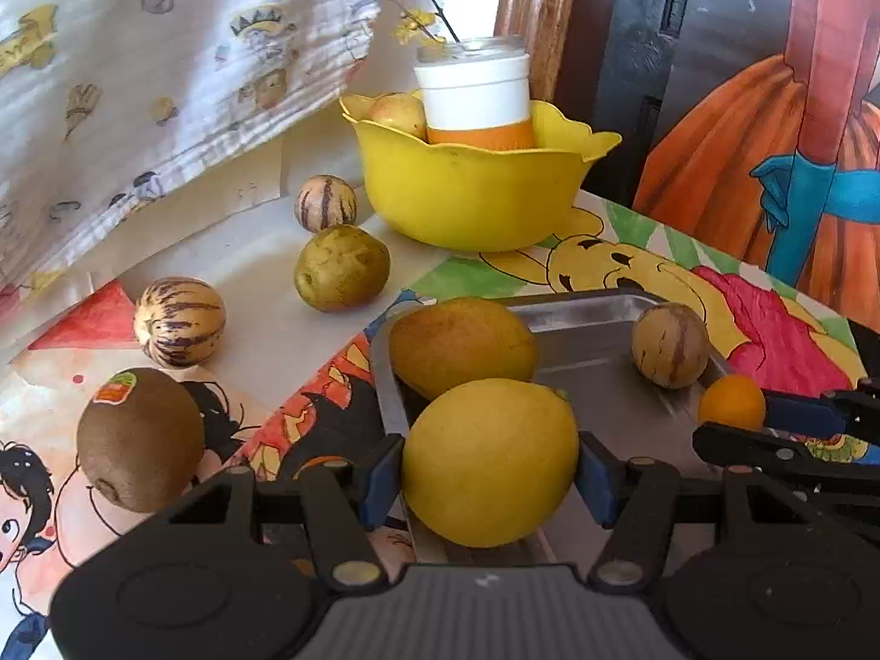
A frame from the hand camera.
distance camera to the brown kiwi at column 139, row 431 = 127mm
farther from camera (the cartoon-printed cloth at column 163, row 43 vs the yellow round fruit at column 489, row 461) = the cartoon-printed cloth
breadth of the yellow round fruit at column 489, row 461 = 54mm
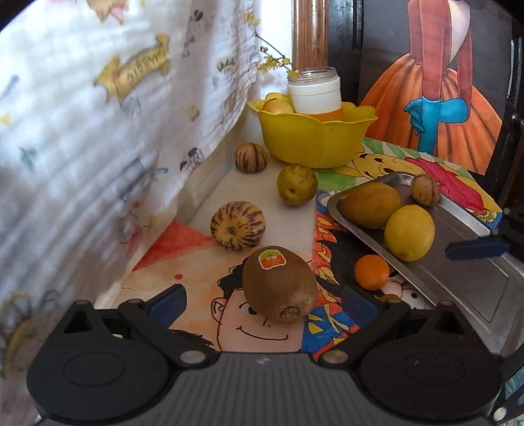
distance camera to the cartoon-printed cloth at column 119, row 95 = 88mm
farther from camera (the orange at column 372, row 269 vs the yellow bowl at column 295, row 138) = the yellow bowl
